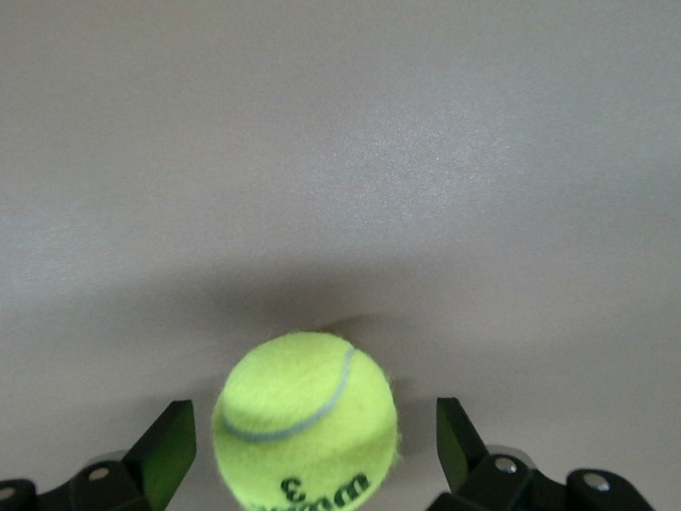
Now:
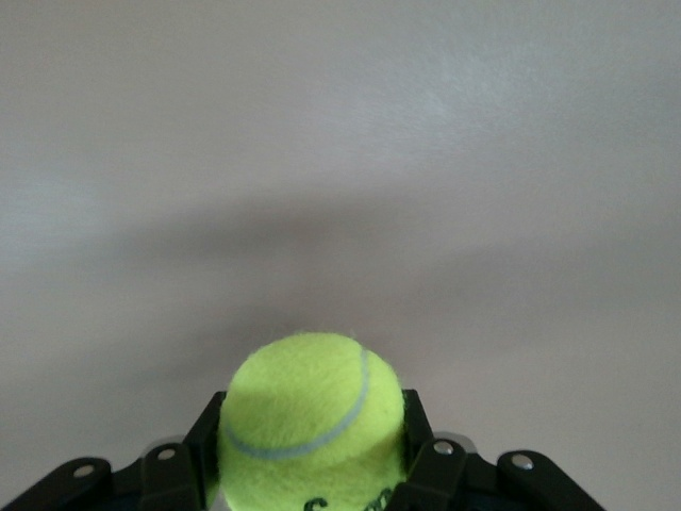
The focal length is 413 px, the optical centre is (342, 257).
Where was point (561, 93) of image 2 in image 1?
[527, 93]
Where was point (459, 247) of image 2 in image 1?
[398, 283]
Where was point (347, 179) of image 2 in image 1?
[254, 185]
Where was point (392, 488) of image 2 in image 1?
moved
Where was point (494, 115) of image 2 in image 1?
[443, 115]
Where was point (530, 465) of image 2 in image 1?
on the gripper
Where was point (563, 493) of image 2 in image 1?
on the gripper
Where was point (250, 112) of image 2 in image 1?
[137, 94]
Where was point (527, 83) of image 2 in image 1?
[484, 78]
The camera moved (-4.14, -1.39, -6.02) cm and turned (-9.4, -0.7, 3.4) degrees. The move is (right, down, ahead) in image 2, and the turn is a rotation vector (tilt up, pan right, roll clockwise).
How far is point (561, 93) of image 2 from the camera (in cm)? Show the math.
In image 1: (527, 93)
Lens distortion: small
Corrected for the turn = (527, 93) rotated by (9.4, 0.7, -3.4) degrees = (537, -5)
Parallax in y = -5 - 93 = -98 px
Pixels from centre = -5 - 257 = -262 px
Depth = (focal length × move down - pixels from centre × move ahead) / parallax = (413 × (-1.39) - (-262) × (-6.02)) / (-98) = (-574.07 - 1577.24) / (-98) = -2151.31 / (-98) = 22.0 cm
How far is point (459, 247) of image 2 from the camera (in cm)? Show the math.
In image 1: (398, 283)
Lens distortion: small
Corrected for the turn = (398, 283) rotated by (9.4, 0.7, -3.4) degrees = (403, 212)
Parallax in x = 403 - 459 = -56 px
Pixels from centre = 403 - 342 = 61 px
Depth = (focal length × move right - pixels from centre × move ahead) / parallax = (413 × (-4.14) - 61 × (-6.02)) / (-56) = (-1709.82 - (-367.22)) / (-56) = -1342.6 / (-56) = 24.0 cm
